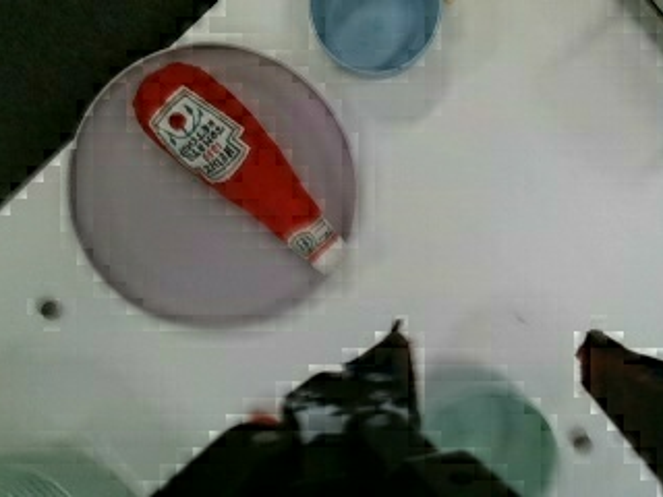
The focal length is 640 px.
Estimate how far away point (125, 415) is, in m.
0.586
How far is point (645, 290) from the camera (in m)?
0.592
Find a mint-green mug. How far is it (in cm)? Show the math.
Position in the image: (492, 429)
Endpoints: (424, 382), (556, 461)
Apparent size = sqrt((556 - 424)^2 + (461 - 382)^2) = 154 px
Real size ≈ 14.0 cm
Depth = focal length * real size / apparent size = 640 * 14.0 / 154 = 58.2 cm
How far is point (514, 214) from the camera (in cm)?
59.0
